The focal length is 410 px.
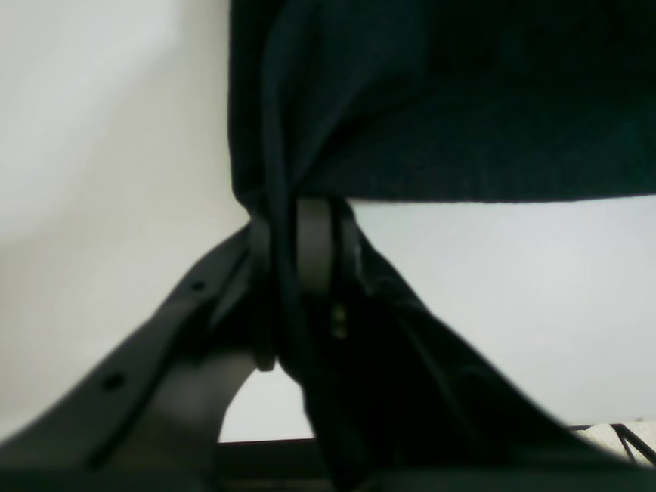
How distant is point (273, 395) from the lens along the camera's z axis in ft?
0.58

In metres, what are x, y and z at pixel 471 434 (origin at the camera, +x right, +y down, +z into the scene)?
(0.019, 0.025, 0.056)

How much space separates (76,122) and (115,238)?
4.8 cm

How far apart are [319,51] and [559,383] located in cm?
15.6

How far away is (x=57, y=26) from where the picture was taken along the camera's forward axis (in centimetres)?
14.9

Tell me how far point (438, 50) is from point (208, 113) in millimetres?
84

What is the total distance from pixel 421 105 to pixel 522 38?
0.122ft

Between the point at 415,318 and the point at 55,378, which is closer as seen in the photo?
the point at 415,318

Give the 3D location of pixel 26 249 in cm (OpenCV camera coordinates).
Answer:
(-13.0, 0.1, 16.7)

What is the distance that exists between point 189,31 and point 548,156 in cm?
13.3

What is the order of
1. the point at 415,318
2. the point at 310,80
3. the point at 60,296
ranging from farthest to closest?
the point at 60,296 → the point at 310,80 → the point at 415,318

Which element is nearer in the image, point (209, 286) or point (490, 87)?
point (209, 286)

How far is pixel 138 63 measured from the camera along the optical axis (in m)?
0.15

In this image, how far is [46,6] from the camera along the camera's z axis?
0.484 feet

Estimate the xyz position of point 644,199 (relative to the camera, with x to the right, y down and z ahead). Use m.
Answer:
(0.113, -0.017, 0.155)

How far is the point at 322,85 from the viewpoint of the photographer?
12.4 cm

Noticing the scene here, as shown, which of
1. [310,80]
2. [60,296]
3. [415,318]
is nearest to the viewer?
[415,318]

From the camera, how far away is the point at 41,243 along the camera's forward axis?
16.6 centimetres

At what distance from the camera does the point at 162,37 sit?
0.15 metres

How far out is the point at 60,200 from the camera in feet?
0.53

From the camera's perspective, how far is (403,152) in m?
0.14

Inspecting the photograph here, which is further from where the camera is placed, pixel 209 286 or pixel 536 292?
pixel 536 292

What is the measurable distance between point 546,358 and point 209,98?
6.51 inches
